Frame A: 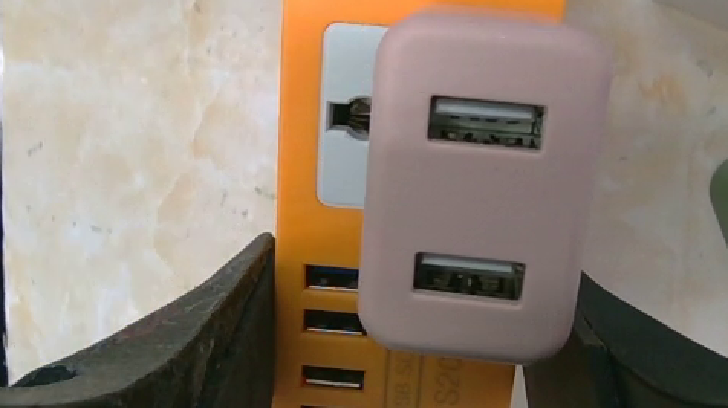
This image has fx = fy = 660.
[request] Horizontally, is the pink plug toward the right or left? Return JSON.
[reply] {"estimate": "right"}
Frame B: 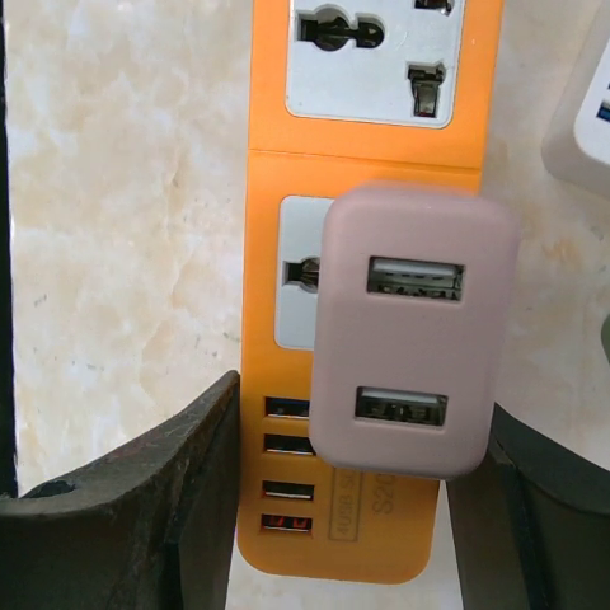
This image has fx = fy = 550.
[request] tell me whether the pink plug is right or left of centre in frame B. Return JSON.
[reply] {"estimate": "right"}
